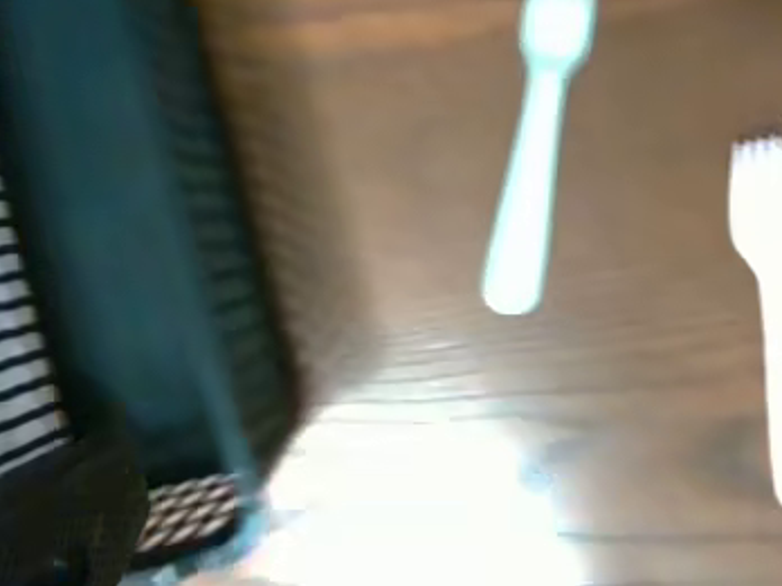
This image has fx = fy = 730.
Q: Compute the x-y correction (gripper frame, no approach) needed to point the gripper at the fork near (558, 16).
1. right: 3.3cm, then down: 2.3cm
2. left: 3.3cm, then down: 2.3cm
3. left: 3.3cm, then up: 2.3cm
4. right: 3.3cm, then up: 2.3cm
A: 4.
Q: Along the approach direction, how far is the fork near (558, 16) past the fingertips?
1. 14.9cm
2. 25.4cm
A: 2.
